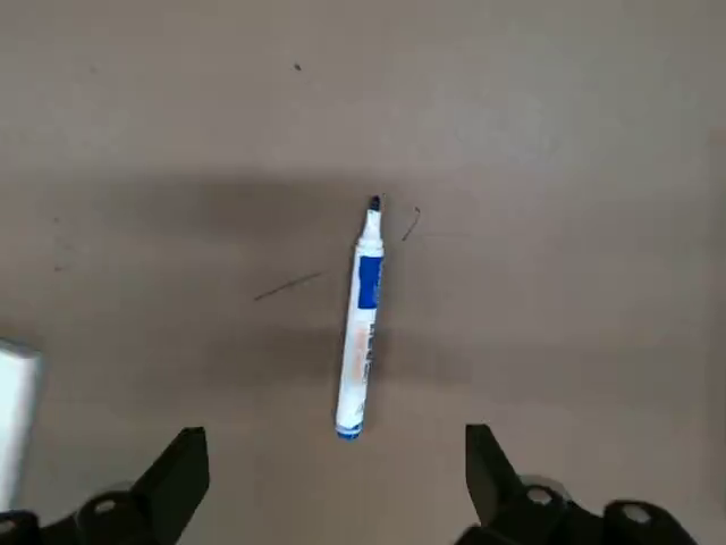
- In the approach direction, what's the distance between the fingertips and the marker near x=369, y=249?
a) 7.7 centimeters
b) 3.8 centimeters
c) 16.0 centimeters
d) 1.8 centimeters
- a
- Could you tell me the side and height adjustment to line the gripper up with the marker near x=369, y=249?
a) 1.1 centimeters to the right; 5.9 centimeters up
b) 1.1 centimeters to the right; 5.9 centimeters down
- a
